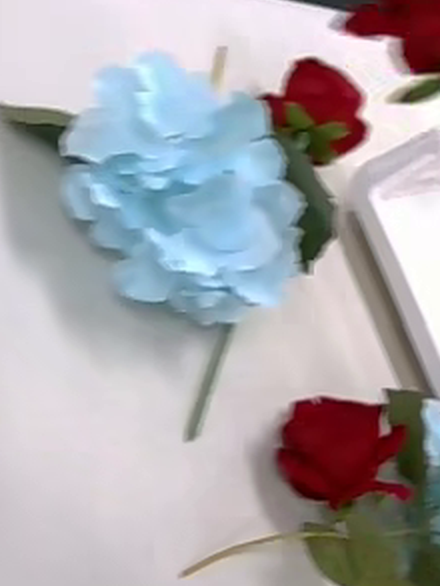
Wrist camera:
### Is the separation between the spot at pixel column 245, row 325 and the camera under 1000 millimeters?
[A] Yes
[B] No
A

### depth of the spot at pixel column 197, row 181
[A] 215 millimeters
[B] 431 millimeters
B

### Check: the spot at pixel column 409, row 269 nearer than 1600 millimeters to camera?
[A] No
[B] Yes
B

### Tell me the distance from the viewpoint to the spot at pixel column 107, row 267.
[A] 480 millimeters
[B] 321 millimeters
A

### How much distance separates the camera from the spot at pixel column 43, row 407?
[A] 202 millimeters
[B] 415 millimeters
B

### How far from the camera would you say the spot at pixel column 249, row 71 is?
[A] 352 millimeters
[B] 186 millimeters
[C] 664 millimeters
C

